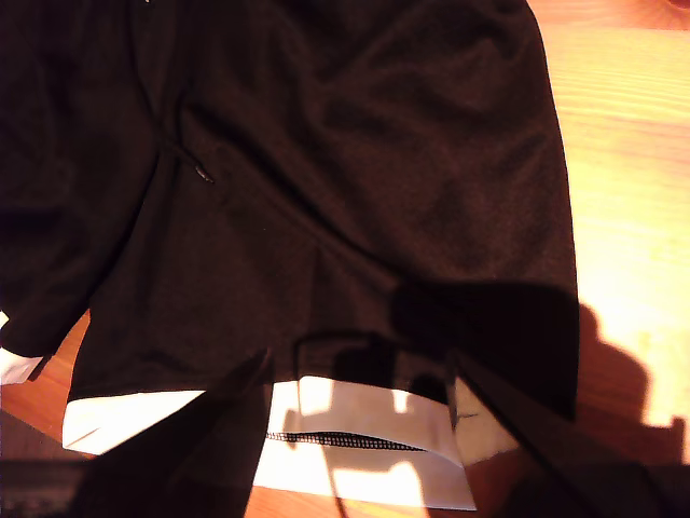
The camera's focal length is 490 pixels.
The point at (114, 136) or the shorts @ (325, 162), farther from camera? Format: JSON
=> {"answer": "point at (114, 136)"}
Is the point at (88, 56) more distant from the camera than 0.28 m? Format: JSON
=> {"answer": true}
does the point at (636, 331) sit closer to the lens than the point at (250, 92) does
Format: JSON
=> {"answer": true}
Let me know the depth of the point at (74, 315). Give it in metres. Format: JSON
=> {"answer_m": 0.347}
